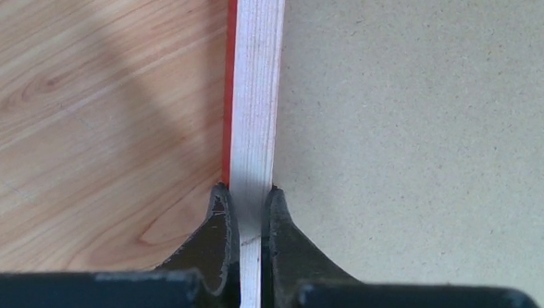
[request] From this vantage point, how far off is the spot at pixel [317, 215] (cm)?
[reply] 16.7
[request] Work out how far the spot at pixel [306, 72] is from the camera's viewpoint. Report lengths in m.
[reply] 0.145
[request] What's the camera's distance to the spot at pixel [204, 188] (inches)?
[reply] 6.2
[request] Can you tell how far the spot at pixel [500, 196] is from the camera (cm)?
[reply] 18.2
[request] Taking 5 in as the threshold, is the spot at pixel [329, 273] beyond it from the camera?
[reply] No.
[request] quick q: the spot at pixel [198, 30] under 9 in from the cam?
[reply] Yes.
